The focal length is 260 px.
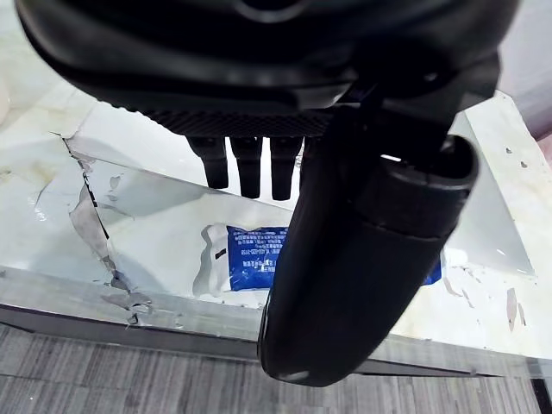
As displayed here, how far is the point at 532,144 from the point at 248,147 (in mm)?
632

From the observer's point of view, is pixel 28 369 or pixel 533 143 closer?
pixel 533 143

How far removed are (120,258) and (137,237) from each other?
16 mm

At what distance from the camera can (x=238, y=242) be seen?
195mm

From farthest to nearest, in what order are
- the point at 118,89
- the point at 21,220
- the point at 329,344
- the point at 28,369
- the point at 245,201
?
1. the point at 28,369
2. the point at 245,201
3. the point at 21,220
4. the point at 329,344
5. the point at 118,89

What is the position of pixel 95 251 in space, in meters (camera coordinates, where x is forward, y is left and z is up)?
(0.159, 0.119, -0.018)

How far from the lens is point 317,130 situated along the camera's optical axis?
72mm

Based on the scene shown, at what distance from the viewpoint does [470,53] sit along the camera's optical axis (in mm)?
40

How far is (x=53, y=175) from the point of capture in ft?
0.566

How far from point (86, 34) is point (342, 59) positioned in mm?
42

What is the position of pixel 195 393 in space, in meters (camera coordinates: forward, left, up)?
(0.791, 0.285, -0.520)

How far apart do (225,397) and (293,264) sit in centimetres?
94.5

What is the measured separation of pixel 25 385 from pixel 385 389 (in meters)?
1.169

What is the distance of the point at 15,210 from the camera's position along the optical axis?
0.154 meters

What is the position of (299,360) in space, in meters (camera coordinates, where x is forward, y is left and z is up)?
(0.080, -0.003, -0.043)

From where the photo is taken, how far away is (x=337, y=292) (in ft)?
0.202

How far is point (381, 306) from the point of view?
0.063 meters

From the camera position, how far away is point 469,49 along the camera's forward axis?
0.040 meters

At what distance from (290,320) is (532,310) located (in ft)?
1.085

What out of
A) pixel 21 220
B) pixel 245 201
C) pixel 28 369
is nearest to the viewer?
pixel 21 220

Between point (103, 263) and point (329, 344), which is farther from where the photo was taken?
point (103, 263)

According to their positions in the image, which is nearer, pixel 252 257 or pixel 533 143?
pixel 252 257

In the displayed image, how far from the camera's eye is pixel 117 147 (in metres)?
0.203
